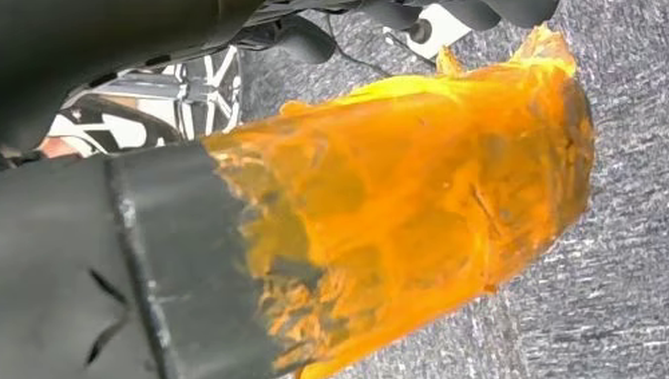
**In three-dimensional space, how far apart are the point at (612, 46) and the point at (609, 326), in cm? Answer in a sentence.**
Measured in 3D, the distance from the point at (612, 46) to the point at (609, 326) is 30.2 cm.

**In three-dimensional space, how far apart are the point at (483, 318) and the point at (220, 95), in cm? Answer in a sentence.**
Measured in 3D, the distance from the point at (483, 318) to the point at (220, 95) is 74.7 cm.

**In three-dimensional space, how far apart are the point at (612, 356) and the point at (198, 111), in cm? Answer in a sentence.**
Measured in 3D, the distance from the point at (612, 356) to the point at (198, 111) is 95.2 cm.

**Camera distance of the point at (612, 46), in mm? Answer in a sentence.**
The point at (612, 46) is at a depth of 581 mm.

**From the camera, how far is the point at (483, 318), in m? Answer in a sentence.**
The distance from the camera to the point at (483, 318) is 0.736 m.

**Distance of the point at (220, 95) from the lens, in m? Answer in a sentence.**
From the lens, the point at (220, 95) is about 1.230 m away.

